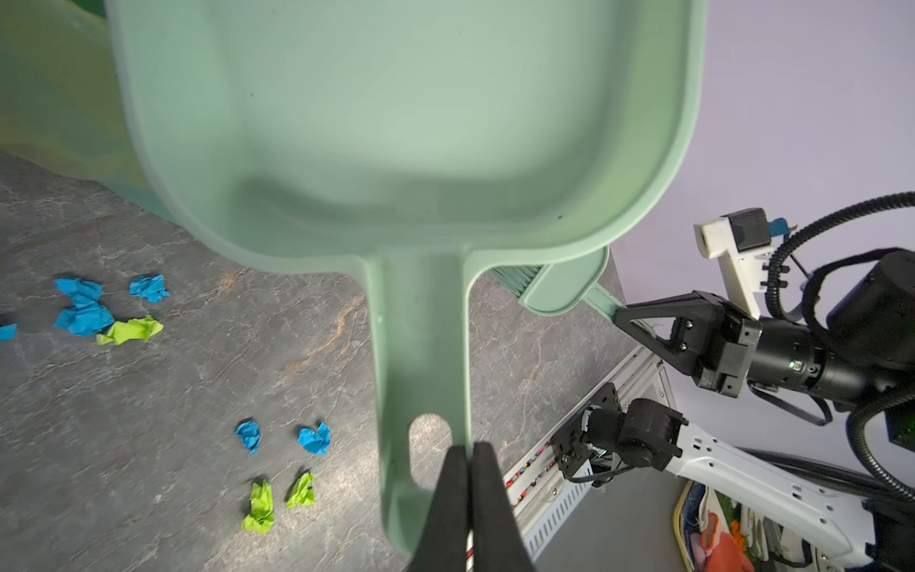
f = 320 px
> How far the fingers are from the pale green dustpan at (396, 124)? Use cm. A rough figure will do. Say it as you would aloud.
ten centimetres
